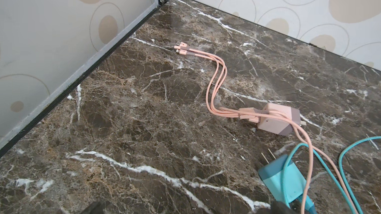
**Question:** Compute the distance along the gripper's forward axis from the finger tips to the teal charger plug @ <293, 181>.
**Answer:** approx. 9.0 cm

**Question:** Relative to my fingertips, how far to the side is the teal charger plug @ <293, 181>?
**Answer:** 13.7 cm right

